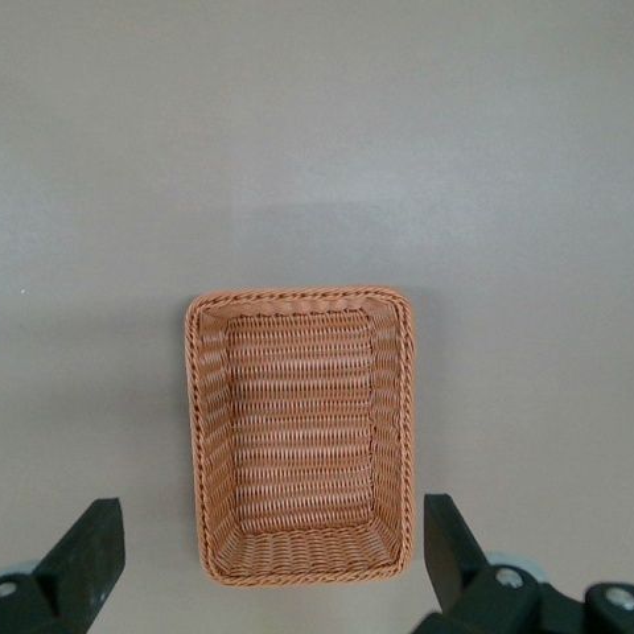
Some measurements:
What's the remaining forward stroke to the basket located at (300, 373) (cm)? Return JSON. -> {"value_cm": 44.0}
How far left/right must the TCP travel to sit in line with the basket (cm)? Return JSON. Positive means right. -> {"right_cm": 0.5}
